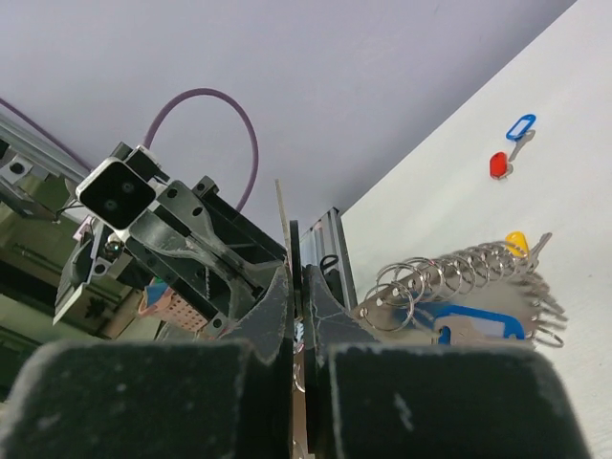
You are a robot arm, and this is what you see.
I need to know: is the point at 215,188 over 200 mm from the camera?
Yes.
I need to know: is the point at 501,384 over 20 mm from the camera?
Yes.
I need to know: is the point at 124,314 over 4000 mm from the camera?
Yes.
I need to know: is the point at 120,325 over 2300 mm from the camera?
Yes.
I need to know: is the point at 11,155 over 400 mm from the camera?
Yes.
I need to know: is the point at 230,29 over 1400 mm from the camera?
No.
